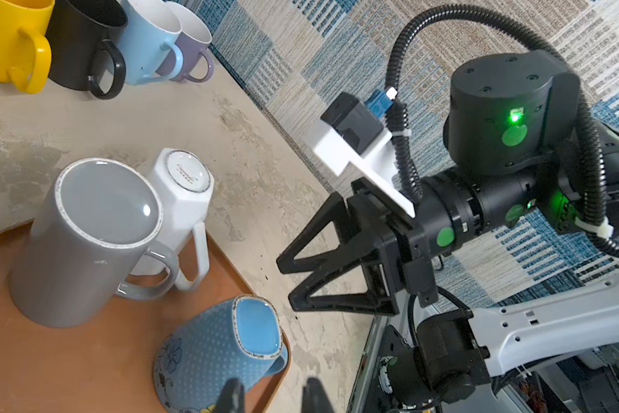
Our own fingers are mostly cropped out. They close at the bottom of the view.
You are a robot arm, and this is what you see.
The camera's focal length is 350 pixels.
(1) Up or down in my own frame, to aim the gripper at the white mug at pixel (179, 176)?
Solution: down
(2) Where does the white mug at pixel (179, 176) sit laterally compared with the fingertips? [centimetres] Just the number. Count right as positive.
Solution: -8.4
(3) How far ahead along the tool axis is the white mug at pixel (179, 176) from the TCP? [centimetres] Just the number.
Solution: 23.1
